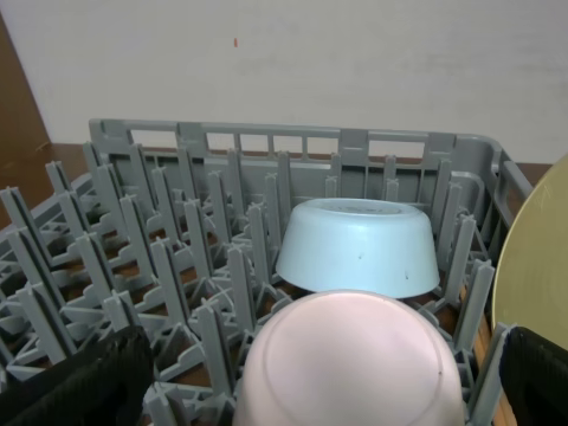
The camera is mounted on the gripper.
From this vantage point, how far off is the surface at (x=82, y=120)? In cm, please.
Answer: Maybe 67.7 cm.
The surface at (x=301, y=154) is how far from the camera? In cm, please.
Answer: I'd say 45.6 cm.
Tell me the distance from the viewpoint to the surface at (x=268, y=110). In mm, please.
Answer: It's roughly 600 mm from the lens.
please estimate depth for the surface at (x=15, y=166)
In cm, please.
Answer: Somewhere near 62.9 cm.
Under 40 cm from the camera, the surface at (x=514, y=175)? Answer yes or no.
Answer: yes
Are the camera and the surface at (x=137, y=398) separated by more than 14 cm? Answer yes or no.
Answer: no
